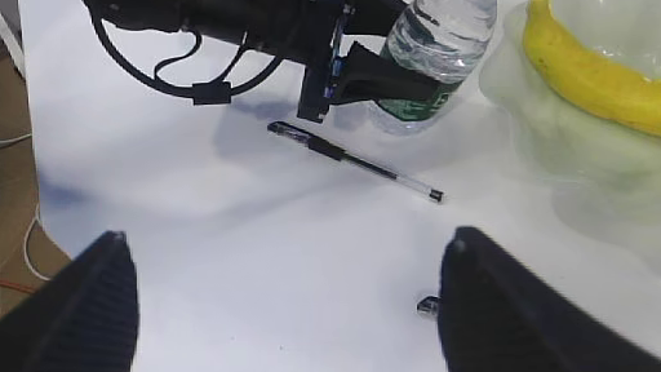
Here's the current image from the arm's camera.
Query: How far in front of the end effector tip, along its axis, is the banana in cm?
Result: 32.5 centimeters.
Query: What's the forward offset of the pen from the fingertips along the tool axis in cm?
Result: 38.0 centimeters.
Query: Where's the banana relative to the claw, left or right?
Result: Right.
